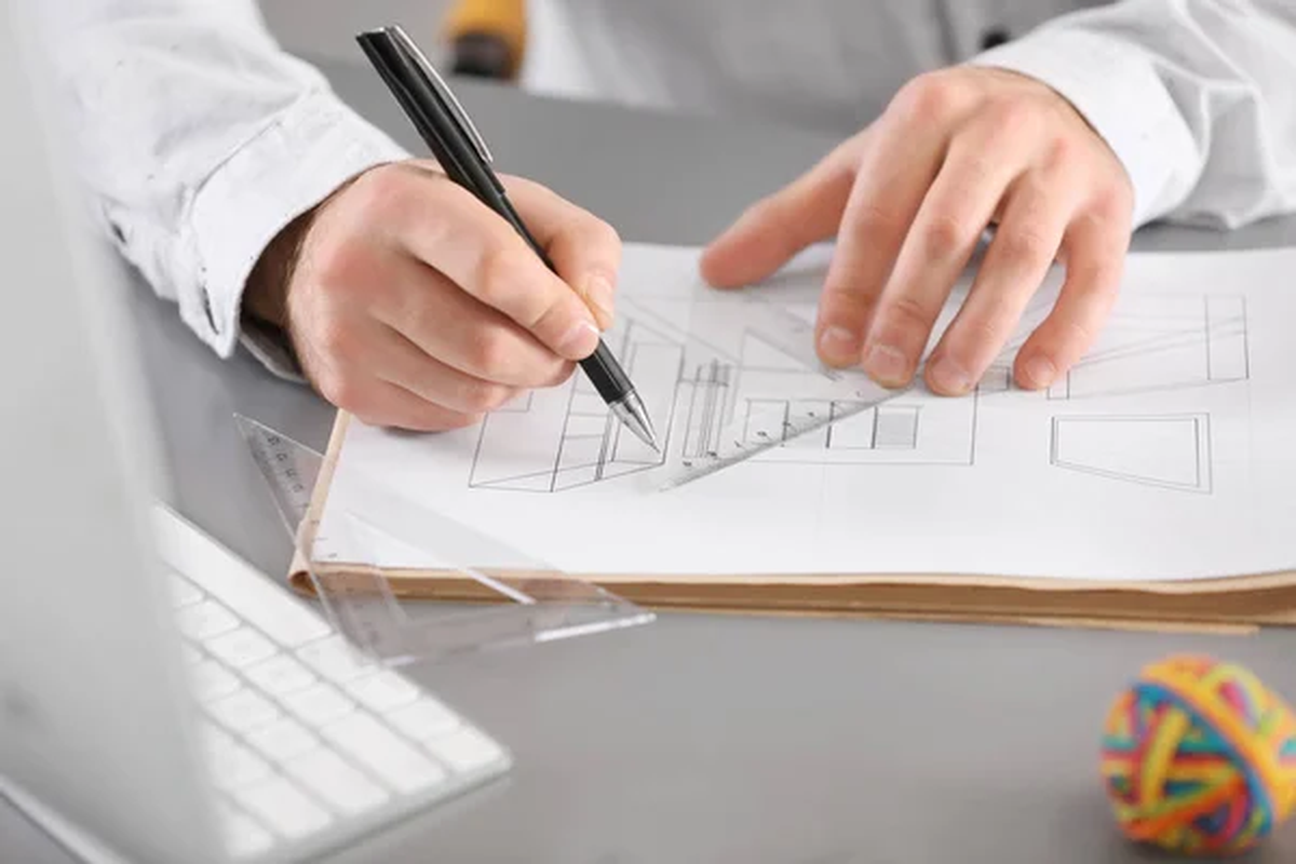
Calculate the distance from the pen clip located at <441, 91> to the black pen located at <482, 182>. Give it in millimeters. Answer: About 27mm, straight-line.
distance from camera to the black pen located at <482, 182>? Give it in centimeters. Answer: 69.3cm from the camera.
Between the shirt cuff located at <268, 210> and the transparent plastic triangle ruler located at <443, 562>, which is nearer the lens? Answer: The transparent plastic triangle ruler is closer to the camera.
